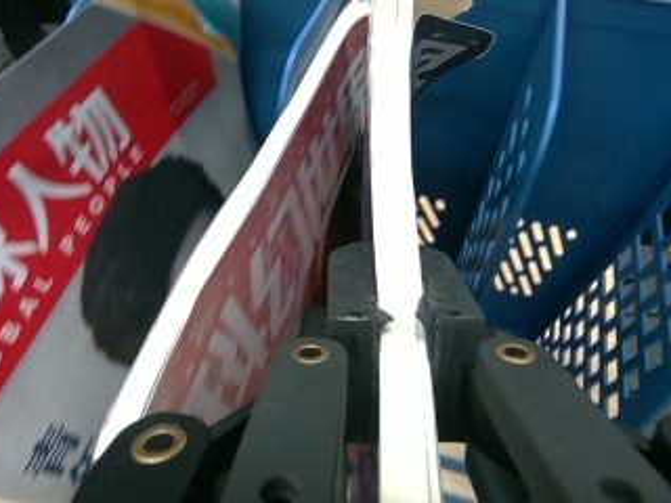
**Quick one: depth of the spot at pixel (x=240, y=170), in cm?**
26.9

**the depth at the spot at pixel (x=625, y=239), in cm?**
24.3

**Of the spot at pixel (x=470, y=221) and the spot at pixel (x=661, y=166), which is a longer way from the camera?**
spot at pixel (x=470, y=221)

**Find the depth of the spot at pixel (x=265, y=420). [cm]**
5.8

**What's the depth of the spot at pixel (x=128, y=170) in this frame, in cm?**
19.4

**How far back from the lens is the spot at pixel (x=617, y=242), in cm?**
25.3

**Distance of the spot at pixel (x=240, y=170) relative to the spot at pixel (x=470, y=221), in cm?**
14.1

